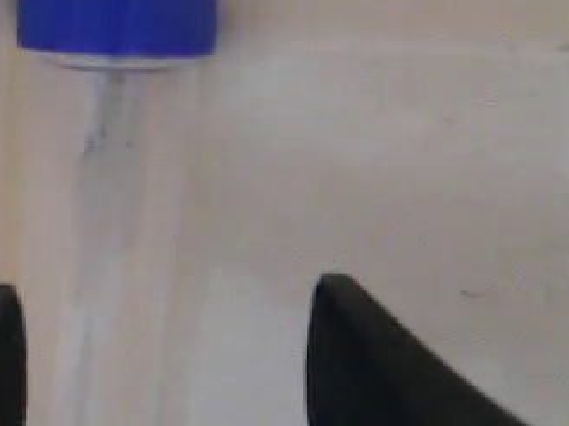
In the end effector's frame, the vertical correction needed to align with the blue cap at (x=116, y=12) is 1.6 in up.
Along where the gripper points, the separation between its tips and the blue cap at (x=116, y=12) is 1.0 in.
